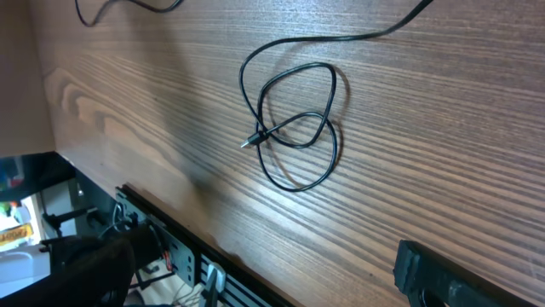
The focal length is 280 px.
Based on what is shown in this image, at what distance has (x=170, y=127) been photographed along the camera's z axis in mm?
388

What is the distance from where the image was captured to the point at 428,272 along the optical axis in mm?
79

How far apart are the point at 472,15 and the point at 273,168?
198 millimetres

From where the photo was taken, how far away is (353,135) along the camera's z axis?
22.8 cm

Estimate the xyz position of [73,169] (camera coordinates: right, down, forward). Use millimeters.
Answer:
(-1169, 98, 1630)

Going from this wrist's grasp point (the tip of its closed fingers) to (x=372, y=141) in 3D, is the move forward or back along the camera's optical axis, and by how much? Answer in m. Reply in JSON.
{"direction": "forward", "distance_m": 0.125}

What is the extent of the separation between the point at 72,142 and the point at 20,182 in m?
1.192

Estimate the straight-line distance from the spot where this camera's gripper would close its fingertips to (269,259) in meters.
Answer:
0.248

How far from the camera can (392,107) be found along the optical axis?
20.5cm

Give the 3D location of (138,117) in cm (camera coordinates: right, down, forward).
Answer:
(-20.8, -5.6, 43.6)

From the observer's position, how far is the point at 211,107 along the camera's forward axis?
1.070 feet

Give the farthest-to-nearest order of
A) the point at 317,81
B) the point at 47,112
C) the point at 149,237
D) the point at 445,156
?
1. the point at 47,112
2. the point at 149,237
3. the point at 317,81
4. the point at 445,156

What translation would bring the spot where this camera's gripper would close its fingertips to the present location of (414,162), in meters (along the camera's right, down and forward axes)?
(0.107, -0.028, 0.109)

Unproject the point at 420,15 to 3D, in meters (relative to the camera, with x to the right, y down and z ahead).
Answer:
(0.100, -0.091, 0.182)

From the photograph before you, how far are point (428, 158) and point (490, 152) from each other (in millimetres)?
35

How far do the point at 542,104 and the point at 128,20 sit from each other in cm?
46.0

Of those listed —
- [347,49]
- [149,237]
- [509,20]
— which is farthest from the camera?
[149,237]

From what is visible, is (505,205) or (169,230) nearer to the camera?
(505,205)

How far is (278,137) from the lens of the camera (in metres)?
0.276

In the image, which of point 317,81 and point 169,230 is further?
point 169,230

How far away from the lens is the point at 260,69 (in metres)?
0.271

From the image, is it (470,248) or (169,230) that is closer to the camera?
(470,248)

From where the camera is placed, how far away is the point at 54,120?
2.327 feet

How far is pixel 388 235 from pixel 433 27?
0.159 meters

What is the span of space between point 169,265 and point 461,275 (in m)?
0.414

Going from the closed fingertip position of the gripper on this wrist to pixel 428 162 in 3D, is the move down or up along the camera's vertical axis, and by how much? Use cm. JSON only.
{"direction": "up", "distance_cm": 2.8}

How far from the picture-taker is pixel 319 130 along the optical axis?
9.42 inches
